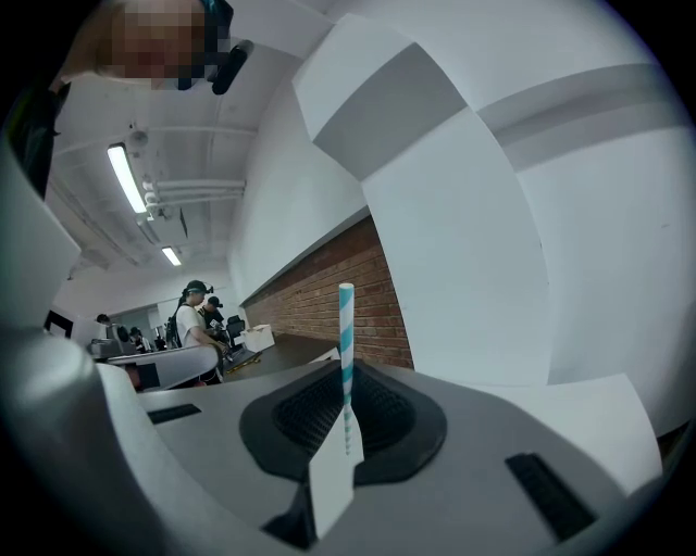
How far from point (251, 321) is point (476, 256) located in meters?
4.202

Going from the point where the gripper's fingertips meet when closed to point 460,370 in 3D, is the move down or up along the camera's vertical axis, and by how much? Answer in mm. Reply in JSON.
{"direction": "down", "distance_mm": 205}

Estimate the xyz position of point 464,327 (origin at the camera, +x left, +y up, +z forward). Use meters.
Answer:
(-0.293, -0.120, 0.360)

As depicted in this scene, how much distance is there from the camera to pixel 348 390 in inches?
3.85

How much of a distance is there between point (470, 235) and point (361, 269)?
0.547 metres

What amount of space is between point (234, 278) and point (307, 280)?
10.424 ft

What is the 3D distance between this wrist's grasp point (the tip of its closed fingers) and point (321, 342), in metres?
1.192

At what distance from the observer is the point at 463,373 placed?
37.4 centimetres

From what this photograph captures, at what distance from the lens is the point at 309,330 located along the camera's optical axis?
1369mm

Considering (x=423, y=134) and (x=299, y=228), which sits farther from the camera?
(x=299, y=228)

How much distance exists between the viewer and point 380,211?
1.554 ft

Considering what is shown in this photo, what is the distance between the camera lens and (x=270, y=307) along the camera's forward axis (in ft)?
6.745

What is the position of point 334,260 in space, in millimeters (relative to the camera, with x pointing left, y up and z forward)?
(88, 117, 942)

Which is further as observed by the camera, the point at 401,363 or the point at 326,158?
the point at 401,363

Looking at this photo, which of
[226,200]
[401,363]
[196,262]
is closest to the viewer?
[401,363]

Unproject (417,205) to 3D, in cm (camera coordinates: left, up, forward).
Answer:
(-17.5, 19.4, 38.8)

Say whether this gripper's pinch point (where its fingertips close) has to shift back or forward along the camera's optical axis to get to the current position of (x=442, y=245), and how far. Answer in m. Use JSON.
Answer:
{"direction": "forward", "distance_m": 0.261}

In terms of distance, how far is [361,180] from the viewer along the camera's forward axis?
49.1 centimetres

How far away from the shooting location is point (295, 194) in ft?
2.864

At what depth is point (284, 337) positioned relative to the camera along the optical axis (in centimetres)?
162.0

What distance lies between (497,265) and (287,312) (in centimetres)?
169.6

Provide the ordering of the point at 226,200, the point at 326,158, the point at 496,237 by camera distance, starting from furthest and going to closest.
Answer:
the point at 226,200 > the point at 326,158 > the point at 496,237

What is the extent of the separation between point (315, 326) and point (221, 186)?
6.327 ft

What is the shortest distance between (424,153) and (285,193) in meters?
0.896

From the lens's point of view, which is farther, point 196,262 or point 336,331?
point 196,262

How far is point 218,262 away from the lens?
3787 mm

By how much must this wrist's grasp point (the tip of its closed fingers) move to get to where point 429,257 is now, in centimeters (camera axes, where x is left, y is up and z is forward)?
(-21.2, 11.1, 29.2)
